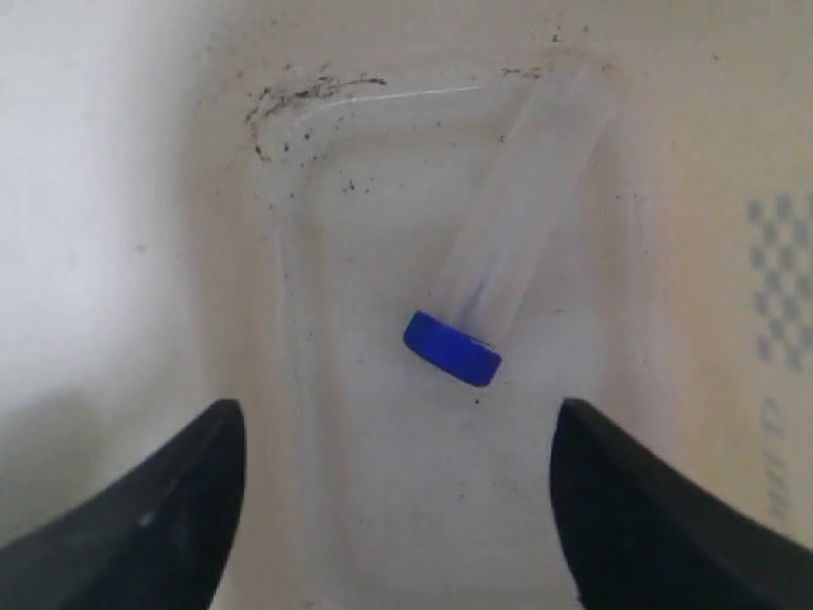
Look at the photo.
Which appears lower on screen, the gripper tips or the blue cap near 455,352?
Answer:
The gripper tips are lower in the photo.
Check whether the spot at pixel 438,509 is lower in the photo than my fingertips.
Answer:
Yes.
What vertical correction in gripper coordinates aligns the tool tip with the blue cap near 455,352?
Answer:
Shift 21 millimeters down.
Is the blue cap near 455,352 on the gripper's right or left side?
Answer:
Right!
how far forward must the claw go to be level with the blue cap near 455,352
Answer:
About 78 millimeters along the axis.
